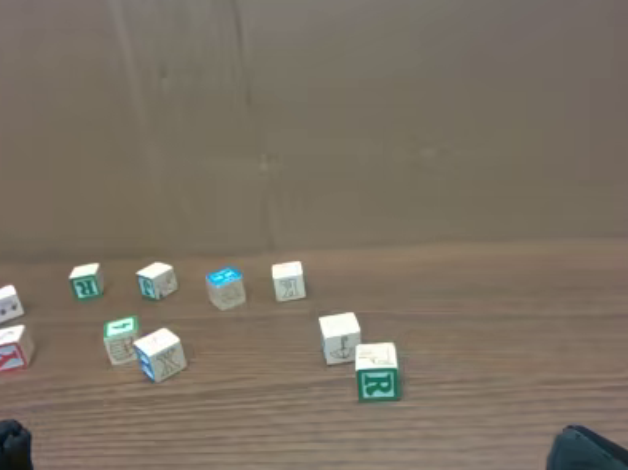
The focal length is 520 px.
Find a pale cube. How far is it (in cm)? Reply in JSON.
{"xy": [160, 351], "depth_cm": 42.7}
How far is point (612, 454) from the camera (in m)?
0.079
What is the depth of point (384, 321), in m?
0.478
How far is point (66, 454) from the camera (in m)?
0.371
